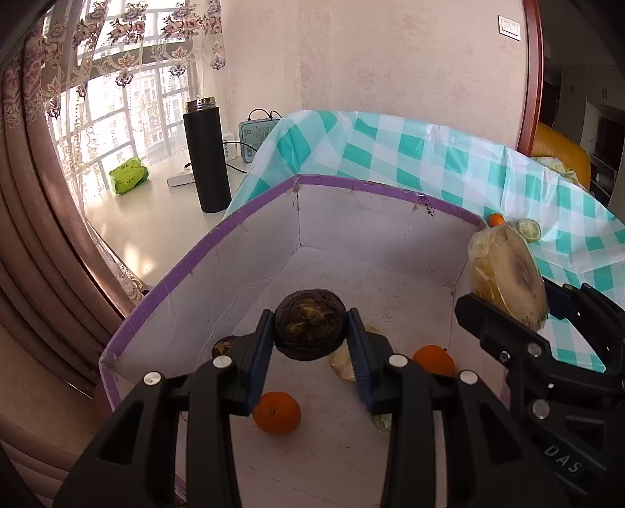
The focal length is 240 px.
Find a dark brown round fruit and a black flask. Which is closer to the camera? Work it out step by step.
Dark brown round fruit: at (311, 328), depth ≈ 10.4 cm
Black flask: at (207, 156), depth ≈ 36.4 cm
Comparison: 10.4 < 36.4
Closer to the camera: dark brown round fruit
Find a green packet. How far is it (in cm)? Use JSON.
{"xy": [129, 176], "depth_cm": 56.4}
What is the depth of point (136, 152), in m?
0.800
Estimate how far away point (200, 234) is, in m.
0.377
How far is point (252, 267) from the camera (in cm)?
27.7
